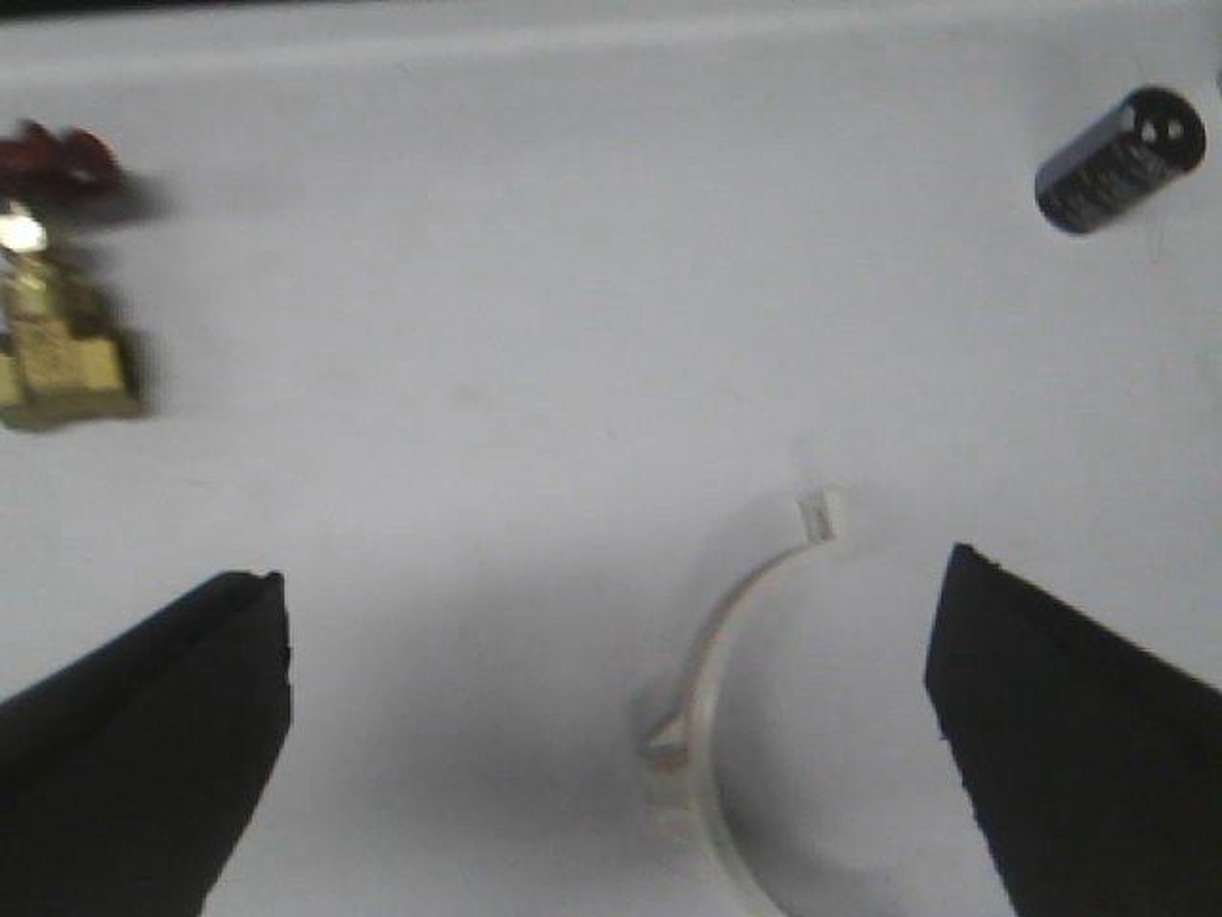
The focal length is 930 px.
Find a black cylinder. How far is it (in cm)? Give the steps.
Position in the image: (1148, 142)
Endpoints: (1095, 125), (1141, 197)
Span in the image = √((1141 - 1095)² + (197 - 125)²) = 85 px
Physical span ≈ 2.8 cm
Depth = focal length × physical span / span in the image = 930 × 2.8 / 85 = 30.6 cm
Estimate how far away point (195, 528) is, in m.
0.27
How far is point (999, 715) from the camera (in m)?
0.09
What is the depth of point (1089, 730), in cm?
7.7
